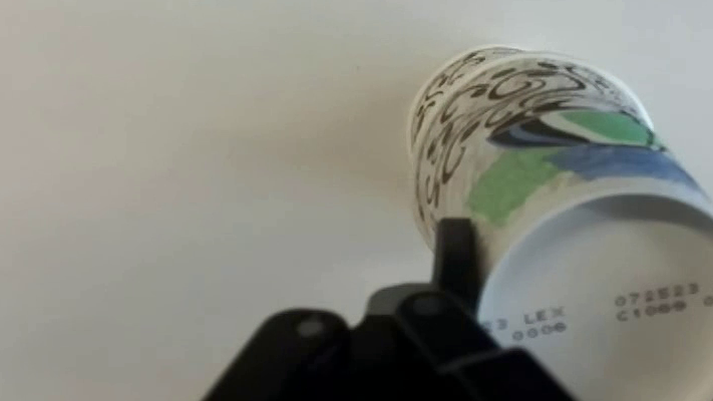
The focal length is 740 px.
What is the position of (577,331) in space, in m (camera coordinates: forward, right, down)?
(0.150, 0.046, 0.027)

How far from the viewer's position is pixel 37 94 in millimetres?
350

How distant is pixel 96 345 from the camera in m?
0.378

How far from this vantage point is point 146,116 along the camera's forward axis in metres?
0.350

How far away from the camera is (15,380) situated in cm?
38.4

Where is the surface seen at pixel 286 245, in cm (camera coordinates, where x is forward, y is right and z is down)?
(36.2, -3.2, 2.1)

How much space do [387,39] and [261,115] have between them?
0.222 feet

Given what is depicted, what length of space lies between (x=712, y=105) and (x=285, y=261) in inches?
8.65

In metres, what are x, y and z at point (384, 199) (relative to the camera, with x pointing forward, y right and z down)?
(0.354, 0.014, 0.000)

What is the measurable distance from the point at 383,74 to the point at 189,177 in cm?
10.2

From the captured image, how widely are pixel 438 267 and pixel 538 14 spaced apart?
225mm

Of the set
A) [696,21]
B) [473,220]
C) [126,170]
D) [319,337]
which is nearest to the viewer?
[319,337]

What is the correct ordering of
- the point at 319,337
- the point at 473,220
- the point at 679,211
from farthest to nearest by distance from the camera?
1. the point at 473,220
2. the point at 679,211
3. the point at 319,337

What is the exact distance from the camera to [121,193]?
35.9 centimetres

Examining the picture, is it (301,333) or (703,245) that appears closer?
(301,333)

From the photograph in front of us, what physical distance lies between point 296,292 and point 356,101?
0.098m

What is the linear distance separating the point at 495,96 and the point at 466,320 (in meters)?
0.109

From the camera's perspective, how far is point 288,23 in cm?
33.6

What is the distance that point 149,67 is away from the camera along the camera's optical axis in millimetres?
344

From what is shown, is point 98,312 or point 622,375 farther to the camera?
point 98,312

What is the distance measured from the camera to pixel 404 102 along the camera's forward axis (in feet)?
1.124

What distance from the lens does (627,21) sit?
1.072 ft

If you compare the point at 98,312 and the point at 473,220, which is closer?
the point at 473,220
